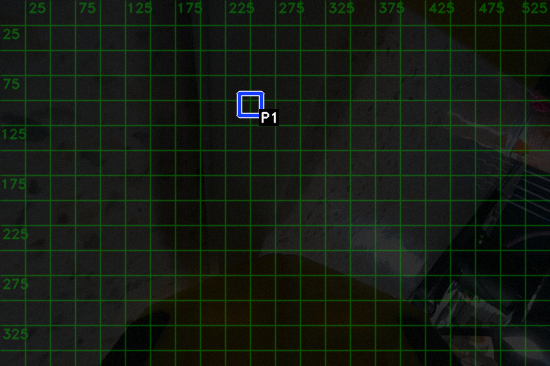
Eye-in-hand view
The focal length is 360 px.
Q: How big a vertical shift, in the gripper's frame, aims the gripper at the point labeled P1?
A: up by 49 millimeters
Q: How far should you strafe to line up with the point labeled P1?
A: left by 6 millimeters
